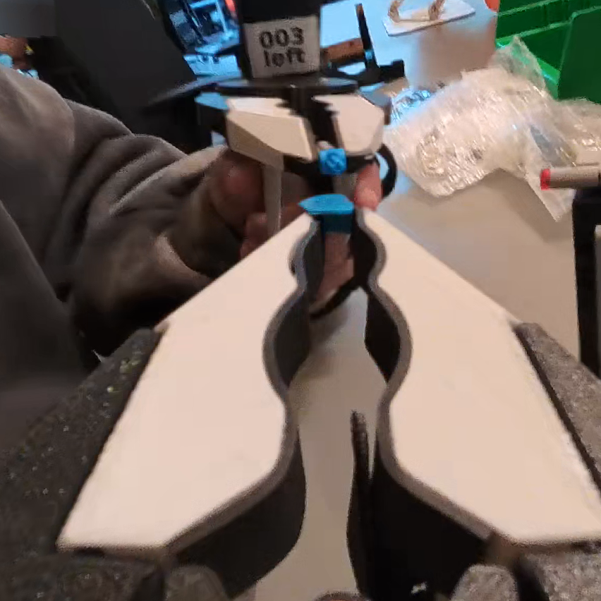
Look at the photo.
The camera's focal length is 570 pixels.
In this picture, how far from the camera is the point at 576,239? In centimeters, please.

20.0

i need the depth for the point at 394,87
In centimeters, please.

75.5

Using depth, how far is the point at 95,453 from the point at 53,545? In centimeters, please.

1.2

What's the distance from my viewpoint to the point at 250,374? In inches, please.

3.4

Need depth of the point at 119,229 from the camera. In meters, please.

0.388

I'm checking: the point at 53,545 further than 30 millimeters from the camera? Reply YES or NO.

YES.

